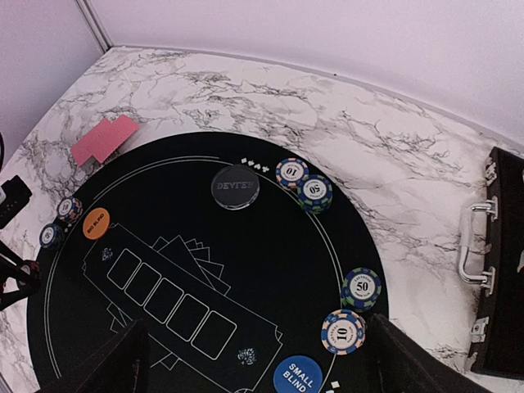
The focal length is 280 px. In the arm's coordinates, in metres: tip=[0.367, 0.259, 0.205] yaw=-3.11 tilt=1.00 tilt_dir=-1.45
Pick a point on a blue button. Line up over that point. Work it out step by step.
Blue button: at (299, 374)
Where the gripper would land: (282, 342)
Error right in the picture ≈ 0.016 m
Error up in the picture ≈ -0.034 m
Picture right, in the arm's axes = (cos(yaw), sin(yaw)) = (cos(-3.11), sin(-3.11)) = (-1.000, -0.032)
Picture up, in the arm's axes = (-sin(yaw), cos(yaw)) = (0.032, -1.000)
Move = error right × picture right + error up × picture up = 0.016 × (-1.000, -0.032) + (-0.034) × (0.032, -1.000) = (-0.017, 0.033) m
New position = tip + move = (0.367, 0.259) + (-0.017, 0.033) = (0.350, 0.292) m
Length of the move = √((-0.017)² + 0.033²) = 0.037 m
Lined up before the move (within 0.02 m)? 0.037 ≥ 0.02, so no
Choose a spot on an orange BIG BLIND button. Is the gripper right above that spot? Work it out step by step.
Orange BIG BLIND button: at (97, 221)
Where the gripper would land: (282, 342)
Error right in the picture ≈ -0.250 m
Error up in the picture ≈ 0.149 m
Picture right, in the arm's axes = (cos(yaw), sin(yaw)) = (cos(-3.11), sin(-3.11)) = (-1.000, -0.032)
Picture up, in the arm's axes = (-sin(yaw), cos(yaw)) = (0.032, -1.000)
Move = error right × picture right + error up × picture up = -0.250 × (-1.000, -0.032) + 0.149 × (0.032, -1.000) = (0.255, -0.141) m
New position = tip + move = (0.367, 0.259) + (0.255, -0.141) = (0.622, 0.118) m
Length of the move = √(0.255² + (-0.141)²) = 0.291 m
Lined up (within 0.02 m)? 0.291 ≥ 0.02, so no
